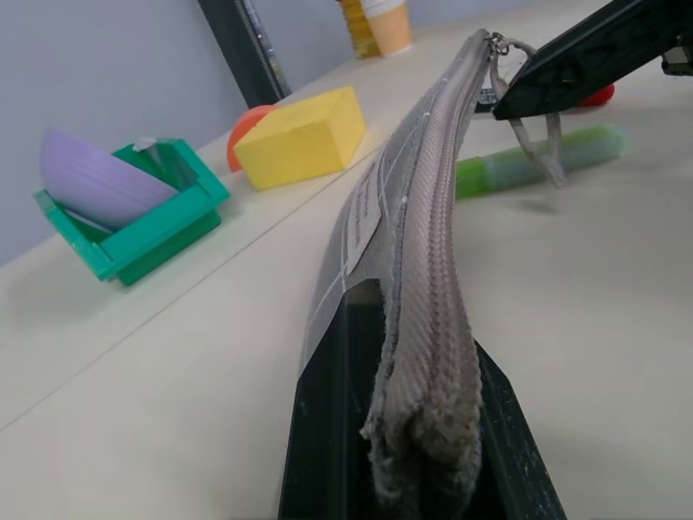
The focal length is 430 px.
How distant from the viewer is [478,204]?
0.252 metres

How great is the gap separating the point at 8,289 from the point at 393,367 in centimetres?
54.8

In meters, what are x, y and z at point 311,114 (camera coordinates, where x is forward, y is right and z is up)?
(0.385, -0.032, 0.132)

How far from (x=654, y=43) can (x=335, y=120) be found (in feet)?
0.818

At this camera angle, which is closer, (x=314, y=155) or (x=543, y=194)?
(x=543, y=194)

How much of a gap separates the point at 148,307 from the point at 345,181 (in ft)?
0.599

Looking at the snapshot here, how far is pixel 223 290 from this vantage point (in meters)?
0.287

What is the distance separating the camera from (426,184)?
7.7cm

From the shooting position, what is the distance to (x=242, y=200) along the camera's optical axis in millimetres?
413

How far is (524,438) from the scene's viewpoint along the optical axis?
0.062m

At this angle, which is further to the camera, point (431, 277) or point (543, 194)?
point (543, 194)

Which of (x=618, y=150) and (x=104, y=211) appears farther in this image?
(x=104, y=211)

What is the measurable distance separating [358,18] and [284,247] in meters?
0.605

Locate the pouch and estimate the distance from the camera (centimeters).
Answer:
(429,217), 7.2 centimeters

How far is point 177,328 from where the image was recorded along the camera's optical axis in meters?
0.270

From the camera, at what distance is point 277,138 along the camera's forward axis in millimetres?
378

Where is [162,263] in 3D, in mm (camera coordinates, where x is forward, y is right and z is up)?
(360, -155, -3)

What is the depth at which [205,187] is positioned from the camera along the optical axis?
0.355m
